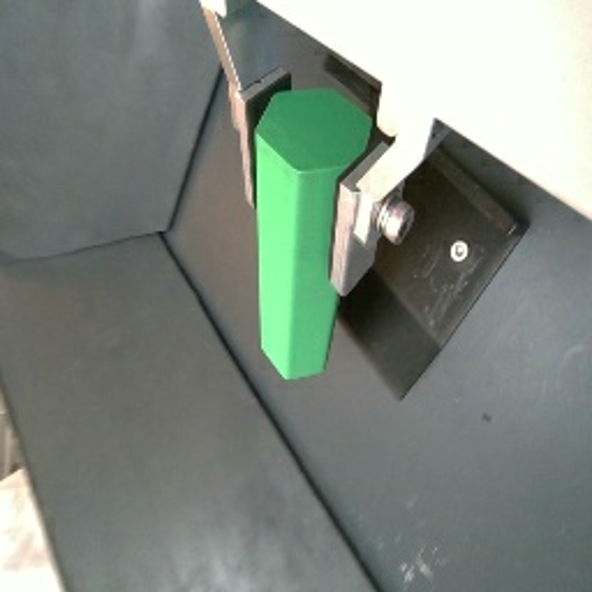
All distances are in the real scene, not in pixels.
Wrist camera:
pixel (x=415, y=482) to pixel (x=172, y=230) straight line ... 12.5 inches
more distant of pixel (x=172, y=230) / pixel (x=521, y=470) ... Pixel (x=172, y=230)
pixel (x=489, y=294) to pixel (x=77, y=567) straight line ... 14.4 inches
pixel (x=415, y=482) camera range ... 10.5 inches
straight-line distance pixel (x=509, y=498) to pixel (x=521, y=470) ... 0.7 inches
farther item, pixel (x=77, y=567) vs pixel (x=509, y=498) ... Pixel (x=77, y=567)
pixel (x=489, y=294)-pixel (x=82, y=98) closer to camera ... Pixel (x=489, y=294)
